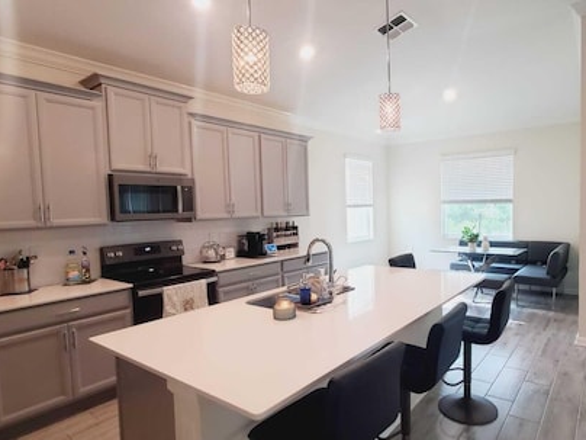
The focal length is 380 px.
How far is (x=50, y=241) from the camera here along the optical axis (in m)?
3.39

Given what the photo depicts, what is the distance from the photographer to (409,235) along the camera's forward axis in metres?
6.92

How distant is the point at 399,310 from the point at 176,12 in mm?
2734

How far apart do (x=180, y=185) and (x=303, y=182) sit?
68.1 inches

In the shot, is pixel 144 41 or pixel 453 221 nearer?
pixel 144 41

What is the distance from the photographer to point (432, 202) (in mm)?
6543

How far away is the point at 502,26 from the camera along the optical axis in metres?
3.25

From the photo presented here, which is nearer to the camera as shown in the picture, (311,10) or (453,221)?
(311,10)

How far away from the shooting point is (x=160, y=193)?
3.71 metres

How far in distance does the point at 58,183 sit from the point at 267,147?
2093 millimetres

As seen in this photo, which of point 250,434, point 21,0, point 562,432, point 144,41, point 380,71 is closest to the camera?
point 250,434

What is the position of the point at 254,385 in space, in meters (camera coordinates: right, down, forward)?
(-0.11, 0.53, 1.26)

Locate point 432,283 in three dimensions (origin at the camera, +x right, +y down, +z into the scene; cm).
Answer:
(97, 44, 250)

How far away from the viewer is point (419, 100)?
16.6ft

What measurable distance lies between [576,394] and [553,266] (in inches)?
89.8

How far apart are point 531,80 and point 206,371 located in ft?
15.8

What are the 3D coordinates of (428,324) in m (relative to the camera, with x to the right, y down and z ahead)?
(1.01, 0.77, 2.68)

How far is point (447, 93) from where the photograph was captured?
4665 millimetres

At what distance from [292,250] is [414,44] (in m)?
2.78

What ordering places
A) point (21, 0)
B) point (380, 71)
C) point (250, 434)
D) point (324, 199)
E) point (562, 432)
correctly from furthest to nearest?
1. point (324, 199)
2. point (380, 71)
3. point (21, 0)
4. point (562, 432)
5. point (250, 434)

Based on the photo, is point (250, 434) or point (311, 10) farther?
point (311, 10)

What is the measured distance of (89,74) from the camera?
3.58 meters

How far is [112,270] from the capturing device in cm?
361
